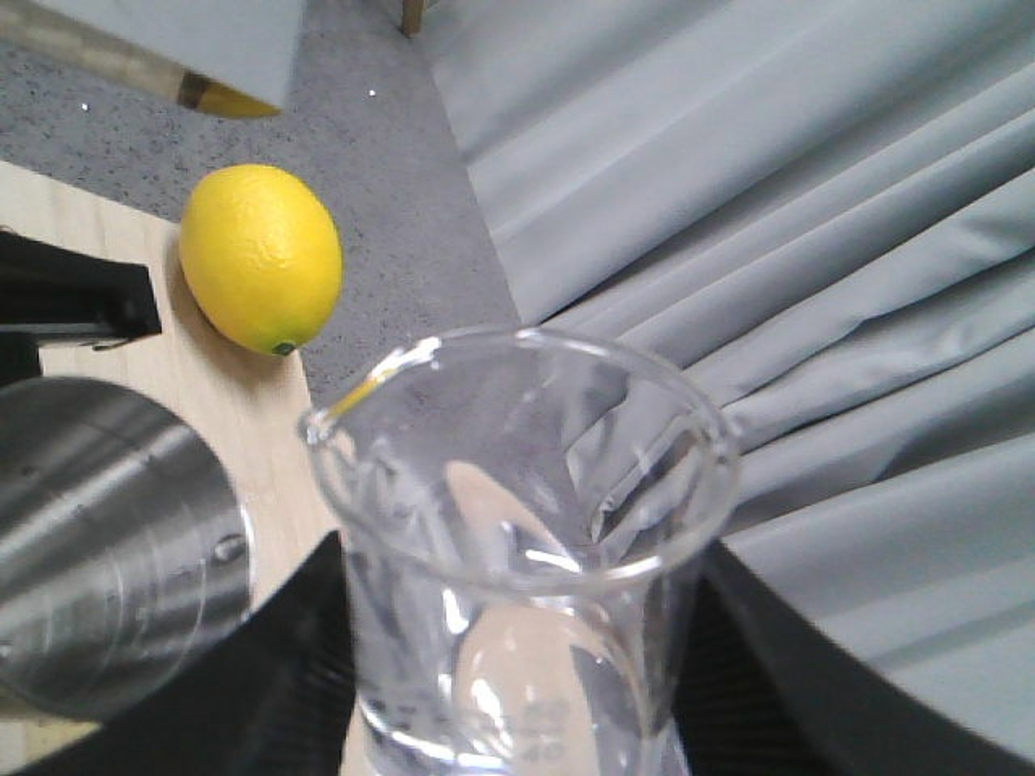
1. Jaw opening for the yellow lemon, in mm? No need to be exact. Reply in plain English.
Maybe 67mm.
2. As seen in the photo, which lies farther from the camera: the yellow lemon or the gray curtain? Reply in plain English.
the gray curtain
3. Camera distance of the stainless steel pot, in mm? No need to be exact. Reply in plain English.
I'd estimate 126mm.
